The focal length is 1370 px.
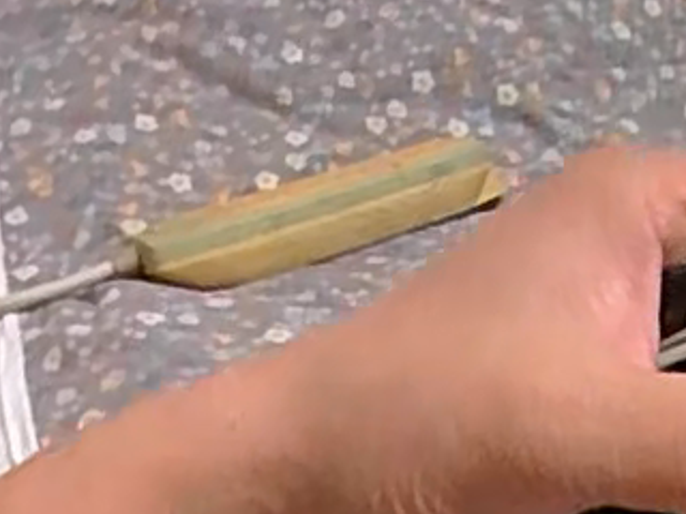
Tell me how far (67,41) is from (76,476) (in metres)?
0.565

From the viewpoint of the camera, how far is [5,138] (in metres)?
0.708

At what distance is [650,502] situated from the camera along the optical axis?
21.0 cm

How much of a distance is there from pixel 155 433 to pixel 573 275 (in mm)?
80

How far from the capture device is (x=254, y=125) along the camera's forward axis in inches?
29.13

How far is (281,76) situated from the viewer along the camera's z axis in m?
0.757

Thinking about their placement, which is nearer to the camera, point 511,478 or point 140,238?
point 511,478

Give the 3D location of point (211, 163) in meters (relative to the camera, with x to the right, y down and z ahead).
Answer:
(-0.066, -0.047, 0.709)

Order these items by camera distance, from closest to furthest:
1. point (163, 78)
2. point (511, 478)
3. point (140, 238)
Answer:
point (511, 478) < point (140, 238) < point (163, 78)

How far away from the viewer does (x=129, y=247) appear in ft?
2.023

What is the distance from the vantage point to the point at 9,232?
64.9cm

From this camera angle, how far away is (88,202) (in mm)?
664

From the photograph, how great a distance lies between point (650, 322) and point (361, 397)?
51mm

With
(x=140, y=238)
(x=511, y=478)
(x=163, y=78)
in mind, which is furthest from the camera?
(x=163, y=78)

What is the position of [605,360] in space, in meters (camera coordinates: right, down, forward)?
(0.043, 0.017, 0.219)

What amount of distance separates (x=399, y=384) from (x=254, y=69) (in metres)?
0.549

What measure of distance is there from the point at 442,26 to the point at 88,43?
19.6 centimetres

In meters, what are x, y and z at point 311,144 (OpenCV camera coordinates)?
(-0.016, -0.059, 0.725)

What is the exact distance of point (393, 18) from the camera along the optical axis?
2.567ft

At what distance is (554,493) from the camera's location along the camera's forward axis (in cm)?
21.6

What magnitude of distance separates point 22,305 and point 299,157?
6.88 inches

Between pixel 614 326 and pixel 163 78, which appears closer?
pixel 614 326

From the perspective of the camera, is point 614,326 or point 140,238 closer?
point 614,326
